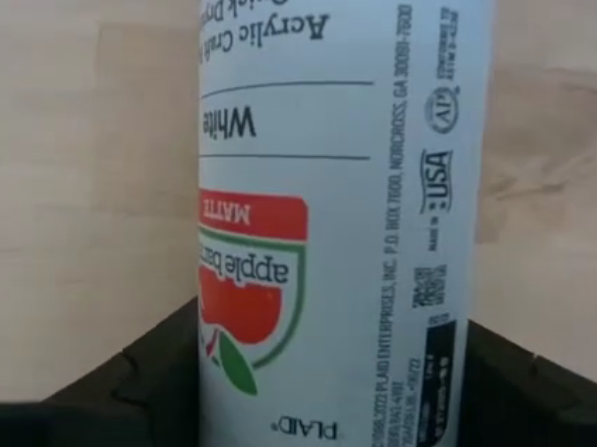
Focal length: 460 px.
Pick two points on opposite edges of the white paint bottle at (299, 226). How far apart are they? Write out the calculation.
True span ≈ 4.3 cm
Edges: (199, 226), (474, 228)
Span in pixels = √((474 - 199)² + (228 - 226)²) = 275 px
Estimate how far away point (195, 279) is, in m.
0.097
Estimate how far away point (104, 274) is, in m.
0.095
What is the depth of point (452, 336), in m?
0.070
